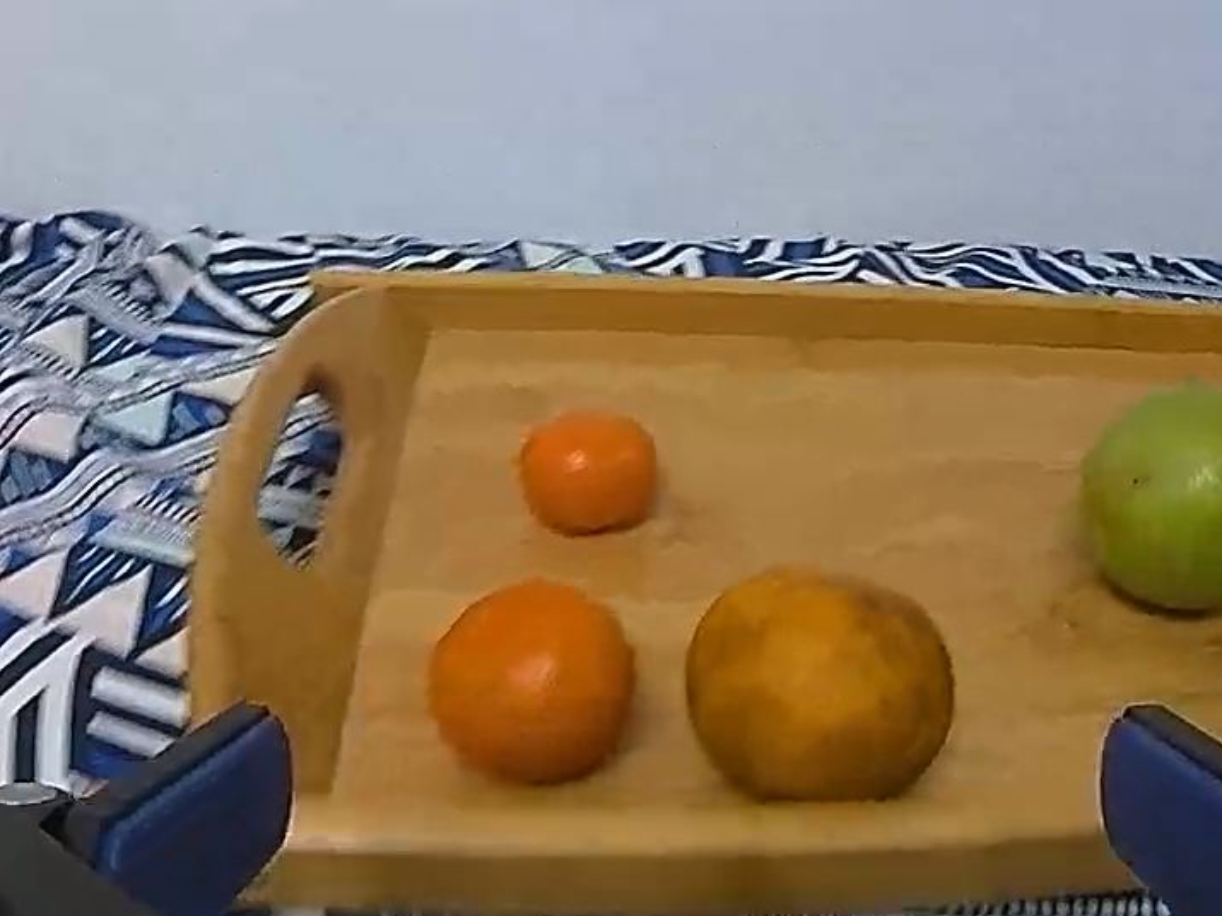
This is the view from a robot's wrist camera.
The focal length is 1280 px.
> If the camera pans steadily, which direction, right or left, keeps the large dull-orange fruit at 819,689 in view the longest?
Right.
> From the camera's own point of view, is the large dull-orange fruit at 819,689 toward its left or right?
Right.
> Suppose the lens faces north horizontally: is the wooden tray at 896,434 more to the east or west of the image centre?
East.
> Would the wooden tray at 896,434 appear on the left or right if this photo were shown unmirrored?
Right.
